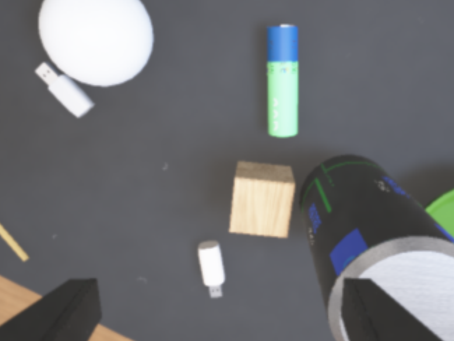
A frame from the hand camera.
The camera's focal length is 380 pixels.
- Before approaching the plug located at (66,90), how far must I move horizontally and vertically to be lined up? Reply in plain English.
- That's 10.7 centimetres to the left and 4.8 centimetres up.
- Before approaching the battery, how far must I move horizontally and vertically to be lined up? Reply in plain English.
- That's 2.7 centimetres to the right and 5.4 centimetres up.
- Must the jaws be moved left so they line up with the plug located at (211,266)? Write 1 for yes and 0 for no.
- 1
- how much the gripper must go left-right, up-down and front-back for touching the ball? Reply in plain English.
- Travel 6.6 centimetres to the left, 8.1 centimetres up and 9.5 centimetres forward.
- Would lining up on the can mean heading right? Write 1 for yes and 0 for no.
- 1
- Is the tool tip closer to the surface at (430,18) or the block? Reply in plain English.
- Closest is the block.
